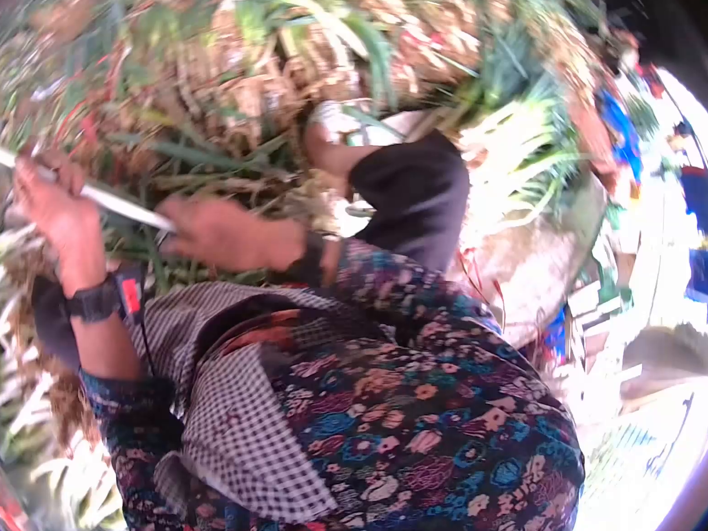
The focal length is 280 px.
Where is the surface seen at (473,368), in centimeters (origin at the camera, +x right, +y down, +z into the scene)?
(11.1, 9.4, 22.8)

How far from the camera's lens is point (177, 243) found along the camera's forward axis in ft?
0.83

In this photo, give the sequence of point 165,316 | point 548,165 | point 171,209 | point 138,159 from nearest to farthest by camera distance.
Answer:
point 171,209 < point 165,316 < point 138,159 < point 548,165

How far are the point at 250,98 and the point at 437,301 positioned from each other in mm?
630

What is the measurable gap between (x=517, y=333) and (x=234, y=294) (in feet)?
3.26

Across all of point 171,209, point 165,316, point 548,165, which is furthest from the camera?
point 548,165

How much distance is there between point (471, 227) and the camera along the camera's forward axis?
91.9 centimetres

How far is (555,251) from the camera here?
2.948 ft

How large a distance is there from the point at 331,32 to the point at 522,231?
96.8cm

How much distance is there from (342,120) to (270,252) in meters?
0.64

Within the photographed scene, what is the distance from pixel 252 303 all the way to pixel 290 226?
0.19m

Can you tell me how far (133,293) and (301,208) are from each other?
43.4 cm

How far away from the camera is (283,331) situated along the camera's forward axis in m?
0.33

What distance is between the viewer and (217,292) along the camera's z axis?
47.7 cm

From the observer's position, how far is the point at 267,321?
34.8cm

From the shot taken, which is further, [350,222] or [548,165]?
[548,165]

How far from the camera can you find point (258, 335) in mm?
318

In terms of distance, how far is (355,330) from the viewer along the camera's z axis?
0.36 m

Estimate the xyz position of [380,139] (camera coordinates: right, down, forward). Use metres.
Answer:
(0.088, -0.392, 0.808)

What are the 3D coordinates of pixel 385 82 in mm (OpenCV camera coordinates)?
(112, -564, 728)

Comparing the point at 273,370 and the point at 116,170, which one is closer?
the point at 273,370

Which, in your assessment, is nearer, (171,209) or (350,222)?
(171,209)

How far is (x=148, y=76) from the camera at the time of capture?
465mm
